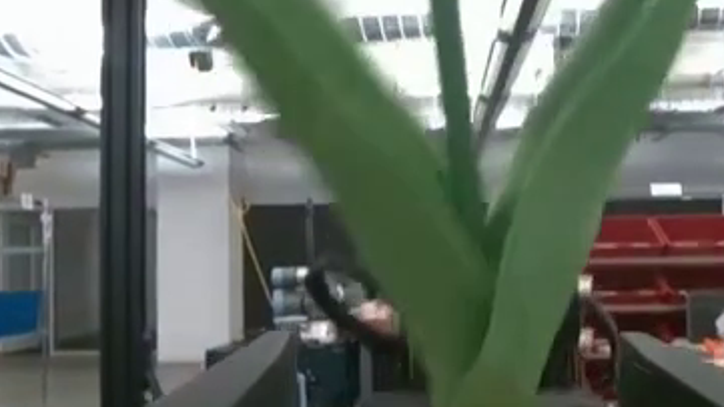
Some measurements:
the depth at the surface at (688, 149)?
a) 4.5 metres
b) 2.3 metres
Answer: a) 4.5 metres
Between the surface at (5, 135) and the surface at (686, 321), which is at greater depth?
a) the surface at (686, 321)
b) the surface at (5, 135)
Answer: b) the surface at (5, 135)
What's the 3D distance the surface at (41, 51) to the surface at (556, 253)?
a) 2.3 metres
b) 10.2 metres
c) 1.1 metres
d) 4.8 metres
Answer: d) 4.8 metres
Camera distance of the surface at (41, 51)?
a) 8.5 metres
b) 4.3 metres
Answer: b) 4.3 metres
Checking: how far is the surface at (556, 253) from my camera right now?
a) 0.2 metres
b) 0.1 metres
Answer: b) 0.1 metres
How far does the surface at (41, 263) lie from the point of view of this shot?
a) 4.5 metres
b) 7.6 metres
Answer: a) 4.5 metres
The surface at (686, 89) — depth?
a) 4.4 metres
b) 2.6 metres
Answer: a) 4.4 metres
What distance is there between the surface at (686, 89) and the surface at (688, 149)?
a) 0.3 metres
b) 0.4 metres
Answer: b) 0.4 metres
